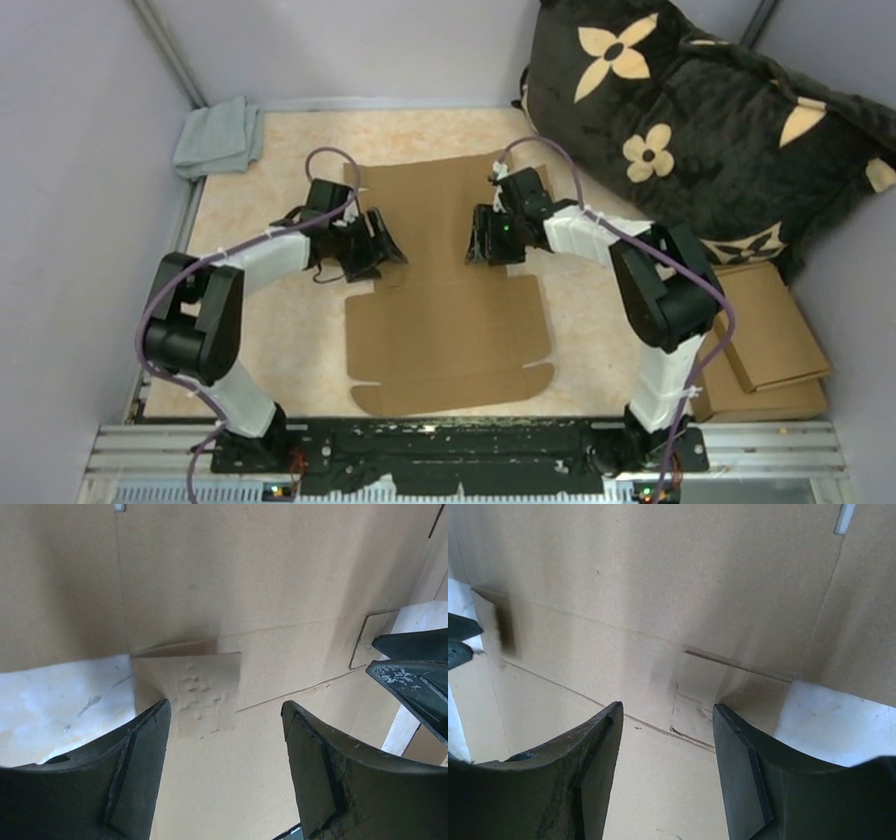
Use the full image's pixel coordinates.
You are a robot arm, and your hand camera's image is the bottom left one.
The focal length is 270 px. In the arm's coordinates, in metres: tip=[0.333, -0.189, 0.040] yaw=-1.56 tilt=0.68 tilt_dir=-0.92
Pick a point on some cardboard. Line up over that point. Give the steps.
Cardboard: pixel (280, 588)
Spot straight below the gripper: (205, 685)
Offset right in the image ≈ 0.055 m
Offset up in the image ≈ 0.053 m
Image right, in the arm's axes = (cos(yaw), sin(yaw)) = (cos(-1.56), sin(-1.56)) = (0.011, -1.000)
Image up, in the arm's axes = (-sin(yaw), cos(yaw)) = (1.000, 0.011)
Move = offset right * image right + offset up * image up = 0.055 * (0.011, -1.000) + 0.053 * (1.000, 0.011) = (0.054, -0.054) m
New position = tip + move = (0.333, -0.189) + (0.054, -0.054) = (0.387, -0.243) m
Length of the move = sqrt(0.054^2 + (-0.054)^2) = 0.076 m
Already lined up (within 0.02 m)? 0.076 >= 0.02, so no
